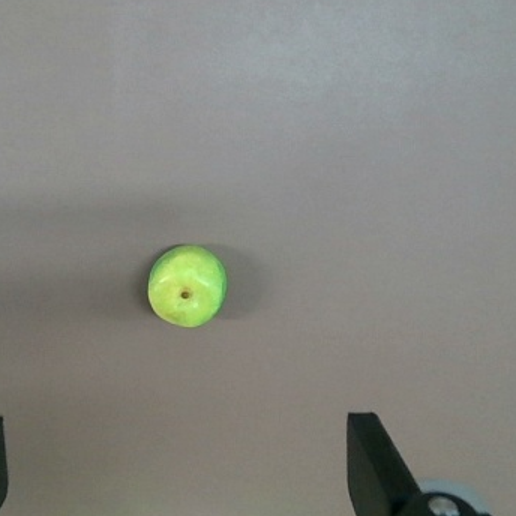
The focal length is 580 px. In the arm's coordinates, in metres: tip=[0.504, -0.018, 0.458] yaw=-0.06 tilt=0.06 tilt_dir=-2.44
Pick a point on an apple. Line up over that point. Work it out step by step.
Apple: at (186, 287)
Where the gripper would land: (217, 203)
Offset right in the image ≈ -0.029 m
Offset up in the image ≈ -0.073 m
Image right, in the arm's axes = (cos(yaw), sin(yaw)) = (cos(-0.06), sin(-0.06)) = (0.998, -0.060)
Image up, in the arm's axes = (-sin(yaw), cos(yaw)) = (0.060, 0.998)
Move = offset right * image right + offset up * image up = -0.029 * (0.998, -0.060) + (-0.073) * (0.060, 0.998) = (-0.033, -0.071) m
Target = tip + move = (0.504, -0.018) + (-0.033, -0.071) = (0.471, -0.089) m
Length of the move = sqrt((-0.033)^2 + (-0.071)^2) = 0.078 m
Already lined up (within 0.02 m)? 0.078 >= 0.02, so no
